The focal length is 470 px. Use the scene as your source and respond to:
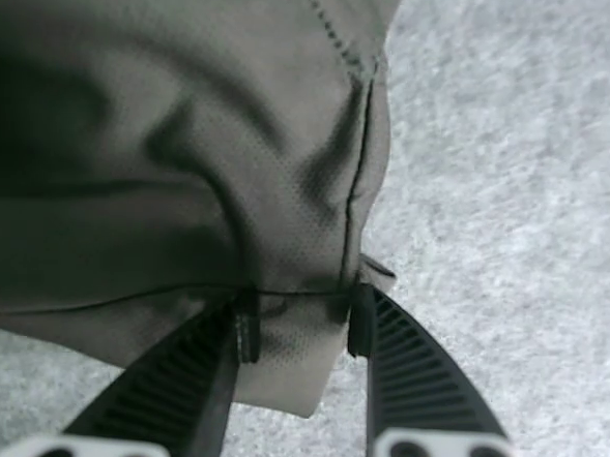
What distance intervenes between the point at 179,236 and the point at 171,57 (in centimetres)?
4.4

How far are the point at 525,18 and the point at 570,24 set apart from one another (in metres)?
0.012

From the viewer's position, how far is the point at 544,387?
15.0cm

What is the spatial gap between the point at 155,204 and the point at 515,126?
3.86 inches

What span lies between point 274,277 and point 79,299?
0.052m

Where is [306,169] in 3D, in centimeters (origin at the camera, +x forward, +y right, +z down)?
(11.5, 0.0, -1.5)

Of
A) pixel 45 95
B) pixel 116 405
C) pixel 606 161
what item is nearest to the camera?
pixel 116 405

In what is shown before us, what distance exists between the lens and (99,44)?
0.344ft

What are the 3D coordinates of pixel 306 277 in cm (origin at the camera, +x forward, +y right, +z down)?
(12.4, 0.0, 1.3)

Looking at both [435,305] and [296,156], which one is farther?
[435,305]

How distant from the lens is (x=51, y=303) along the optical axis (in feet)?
0.412

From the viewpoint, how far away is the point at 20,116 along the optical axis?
0.364 feet

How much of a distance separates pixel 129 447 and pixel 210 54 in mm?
80

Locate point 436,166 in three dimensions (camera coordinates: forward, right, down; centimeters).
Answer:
(13.0, 3.6, -1.7)

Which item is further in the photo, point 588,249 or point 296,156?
point 588,249

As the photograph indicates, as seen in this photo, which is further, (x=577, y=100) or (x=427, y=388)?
(x=577, y=100)

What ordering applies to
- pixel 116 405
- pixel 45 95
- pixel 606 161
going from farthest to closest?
1. pixel 606 161
2. pixel 45 95
3. pixel 116 405

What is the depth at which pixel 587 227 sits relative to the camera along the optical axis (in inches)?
5.41

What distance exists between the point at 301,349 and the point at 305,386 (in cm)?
1.5

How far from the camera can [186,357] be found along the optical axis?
0.099 metres

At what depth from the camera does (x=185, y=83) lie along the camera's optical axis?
109 mm

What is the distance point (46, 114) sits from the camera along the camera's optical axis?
0.111m

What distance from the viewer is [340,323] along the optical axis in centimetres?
12.8
